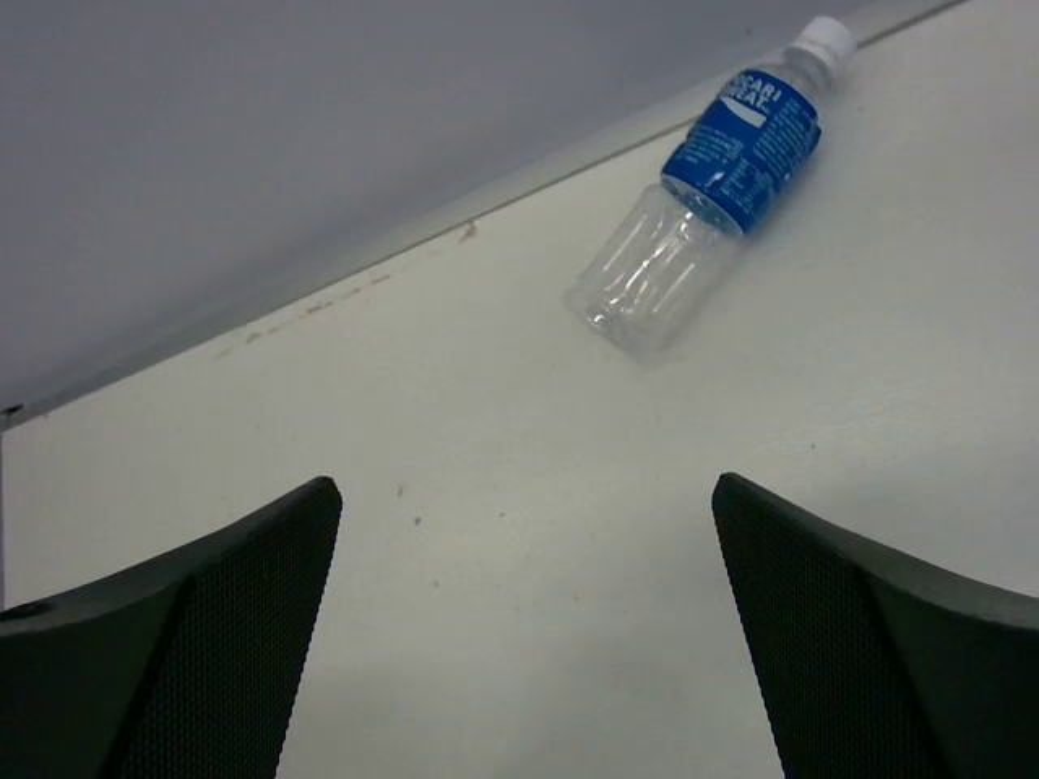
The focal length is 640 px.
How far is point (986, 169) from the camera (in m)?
0.334
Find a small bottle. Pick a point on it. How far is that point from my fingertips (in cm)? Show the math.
Where the fingertips would meet: pixel (526, 476), depth ≈ 14.9 cm
Small bottle: pixel (741, 153), depth ≈ 33.1 cm
Ahead = object depth - fingertip depth = 33.1 - 14.9 = 18.2 cm
Right of the fingertips ≈ 11.0 cm
Down from the fingertips ≈ -14.6 cm
Straight-line distance = √(ahead² + right² + down²) = √(18.2² + 11.0² + (-14.6)²) = 25.8 cm
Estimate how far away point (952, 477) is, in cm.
32.6
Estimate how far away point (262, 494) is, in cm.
54.1
